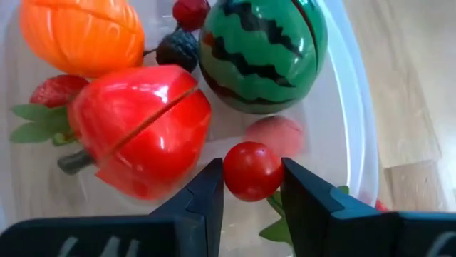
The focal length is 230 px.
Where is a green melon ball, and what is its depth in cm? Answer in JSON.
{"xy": [263, 36], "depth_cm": 8.5}
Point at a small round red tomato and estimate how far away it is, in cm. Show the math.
Position in the image: (252, 164)
Edge pixels: (230, 150), (272, 192)
Size in pixels = √((272 - 230)² + (192 - 150)²) = 59 px
Actual size ≈ 2.4 cm
Distance from the camera = focal length × actual size / size in pixels = 230 × 2.4 / 59 = 9.4 cm
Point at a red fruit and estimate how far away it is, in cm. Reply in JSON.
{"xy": [54, 93], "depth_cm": 10.2}
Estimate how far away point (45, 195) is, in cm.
13.1
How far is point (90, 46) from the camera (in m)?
0.10
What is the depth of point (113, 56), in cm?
10.4
